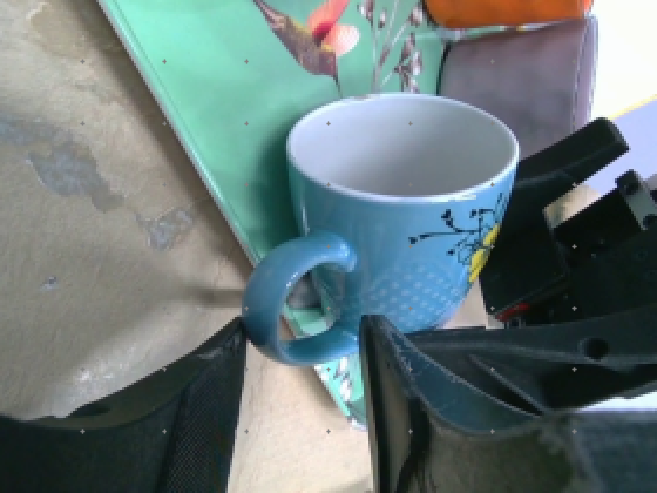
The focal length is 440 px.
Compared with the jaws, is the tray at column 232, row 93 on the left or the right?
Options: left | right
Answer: left
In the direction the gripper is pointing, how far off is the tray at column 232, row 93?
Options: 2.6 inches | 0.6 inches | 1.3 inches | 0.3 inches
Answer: 2.6 inches
